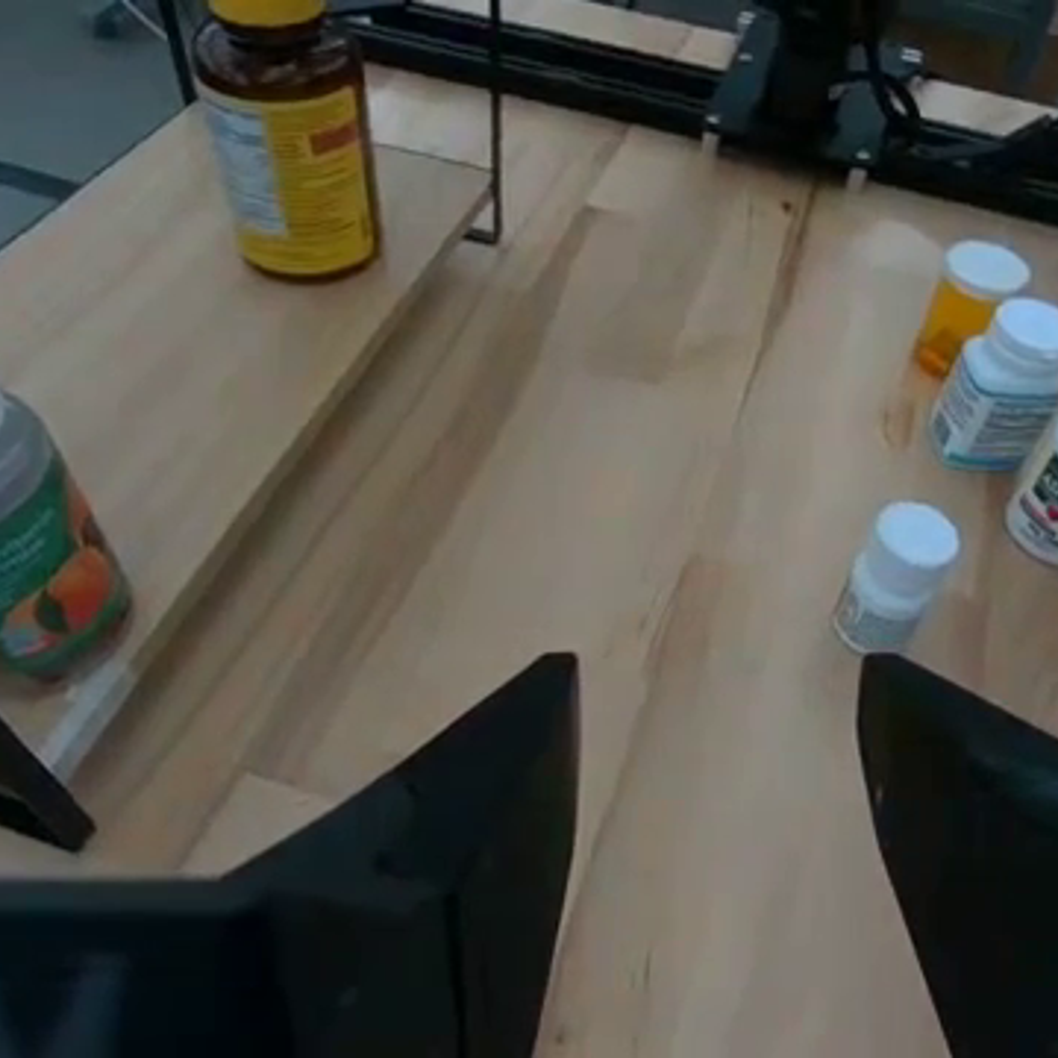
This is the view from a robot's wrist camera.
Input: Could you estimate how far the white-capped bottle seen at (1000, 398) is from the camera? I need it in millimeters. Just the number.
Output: 469
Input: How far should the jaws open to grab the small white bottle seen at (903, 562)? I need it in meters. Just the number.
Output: 0.034
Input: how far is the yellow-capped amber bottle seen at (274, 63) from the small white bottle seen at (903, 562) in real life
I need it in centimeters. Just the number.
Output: 33.5
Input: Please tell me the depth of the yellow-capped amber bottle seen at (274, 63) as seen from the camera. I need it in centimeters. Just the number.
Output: 40.0
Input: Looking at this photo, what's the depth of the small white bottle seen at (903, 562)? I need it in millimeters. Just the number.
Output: 380
